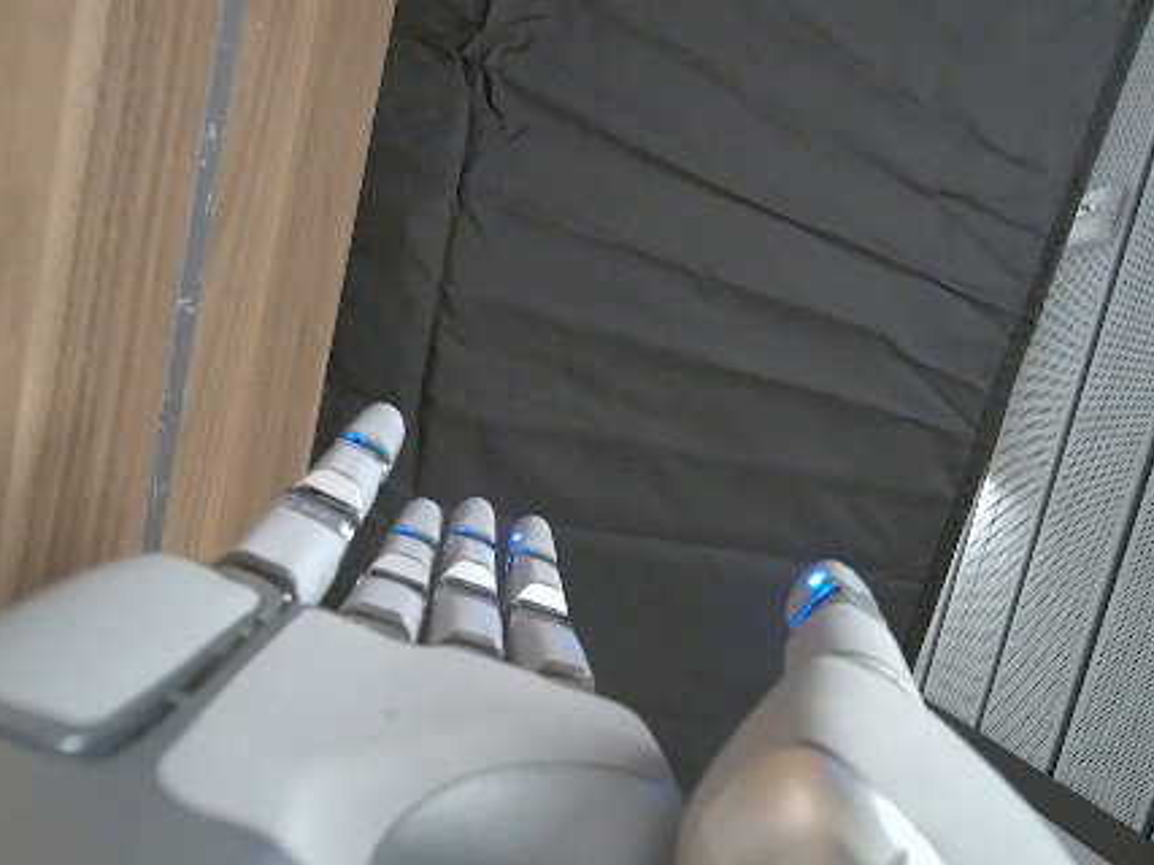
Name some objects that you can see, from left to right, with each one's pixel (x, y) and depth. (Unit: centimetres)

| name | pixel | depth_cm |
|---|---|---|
| wooden panel | [309, 71] | 32.3 |
| black fabric sheet | [728, 298] | 70.0 |

